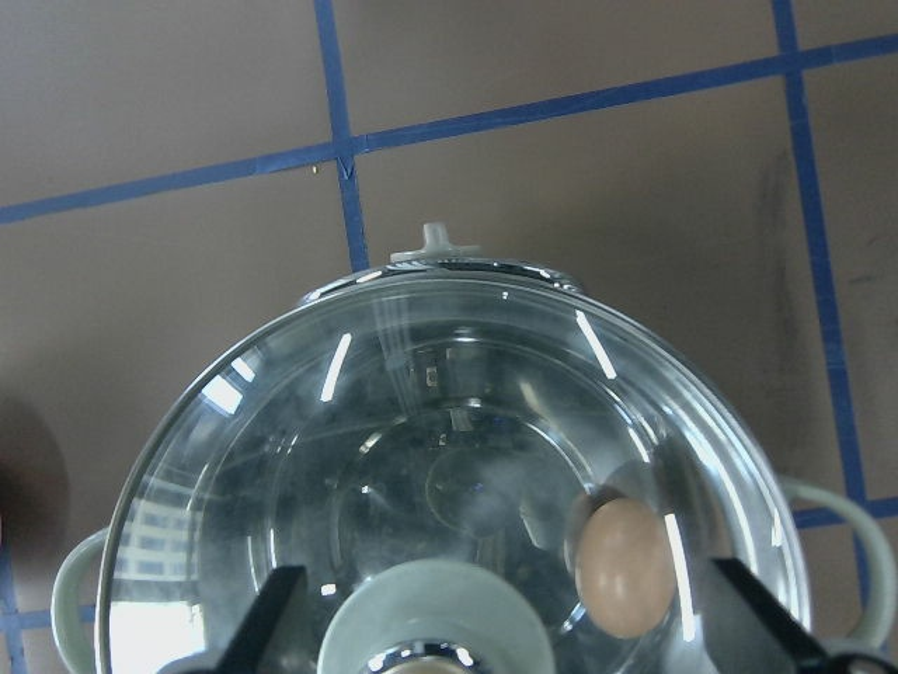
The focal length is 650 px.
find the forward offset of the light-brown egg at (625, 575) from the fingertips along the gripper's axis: about 4.4 inches
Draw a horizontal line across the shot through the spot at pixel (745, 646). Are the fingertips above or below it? above
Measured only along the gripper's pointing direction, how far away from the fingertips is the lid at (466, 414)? about 6.1 inches
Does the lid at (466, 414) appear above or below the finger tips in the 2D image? above
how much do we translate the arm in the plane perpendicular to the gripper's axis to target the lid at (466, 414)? 0.2 inches to the left, 0.3 inches up
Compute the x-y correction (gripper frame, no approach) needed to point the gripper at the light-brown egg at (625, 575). 2.4 inches to the right, 2.1 inches down
